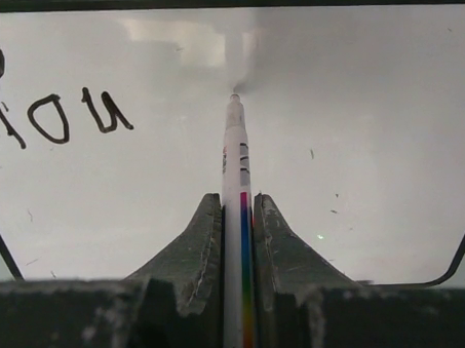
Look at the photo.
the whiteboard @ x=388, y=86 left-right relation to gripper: right
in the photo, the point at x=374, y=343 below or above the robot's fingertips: below
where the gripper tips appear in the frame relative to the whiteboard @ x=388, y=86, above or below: below
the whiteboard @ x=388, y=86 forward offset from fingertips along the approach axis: 71 mm
